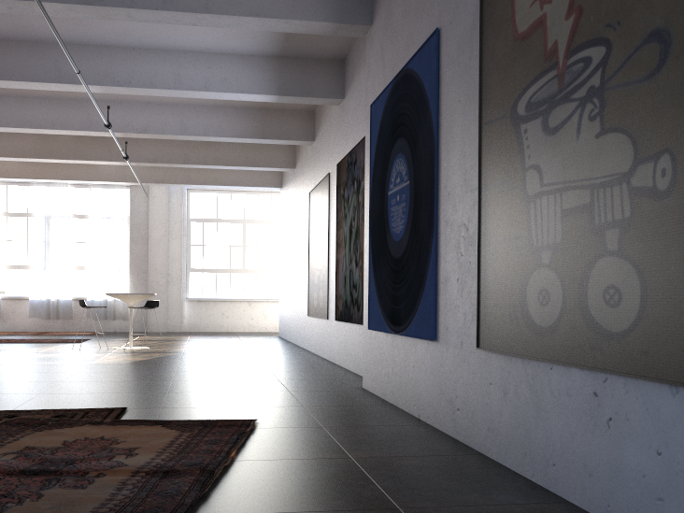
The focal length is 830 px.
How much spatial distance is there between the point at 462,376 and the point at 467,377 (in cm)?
11

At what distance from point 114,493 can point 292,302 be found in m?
13.2

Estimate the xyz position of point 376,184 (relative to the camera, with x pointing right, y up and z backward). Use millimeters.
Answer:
(311, 653, -7579)

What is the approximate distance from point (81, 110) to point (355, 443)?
986 centimetres

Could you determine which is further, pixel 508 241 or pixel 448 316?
pixel 448 316

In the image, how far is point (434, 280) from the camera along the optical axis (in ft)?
18.2

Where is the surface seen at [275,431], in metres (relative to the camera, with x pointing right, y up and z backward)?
(-0.43, -1.13, -5.31)

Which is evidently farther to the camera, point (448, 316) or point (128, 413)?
point (128, 413)

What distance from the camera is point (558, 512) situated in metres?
3.28

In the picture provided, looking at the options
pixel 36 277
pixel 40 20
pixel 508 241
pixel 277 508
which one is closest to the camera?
pixel 277 508

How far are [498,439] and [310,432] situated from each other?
1414mm

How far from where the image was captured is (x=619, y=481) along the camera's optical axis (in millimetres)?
3057

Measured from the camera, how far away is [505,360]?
4270 mm

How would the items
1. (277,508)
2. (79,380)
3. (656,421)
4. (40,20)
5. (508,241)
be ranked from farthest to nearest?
(40,20) > (79,380) > (508,241) > (277,508) > (656,421)

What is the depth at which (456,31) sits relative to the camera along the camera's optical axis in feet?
17.3

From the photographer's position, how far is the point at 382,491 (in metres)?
3.65

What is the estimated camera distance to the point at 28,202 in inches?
834

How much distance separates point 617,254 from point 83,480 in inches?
96.9

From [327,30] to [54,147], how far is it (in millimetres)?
9344

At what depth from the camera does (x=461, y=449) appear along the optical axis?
4677 mm

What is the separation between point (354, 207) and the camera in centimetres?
993

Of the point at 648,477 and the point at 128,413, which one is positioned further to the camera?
the point at 128,413

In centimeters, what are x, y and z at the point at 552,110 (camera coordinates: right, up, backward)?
(95, 65, -374)
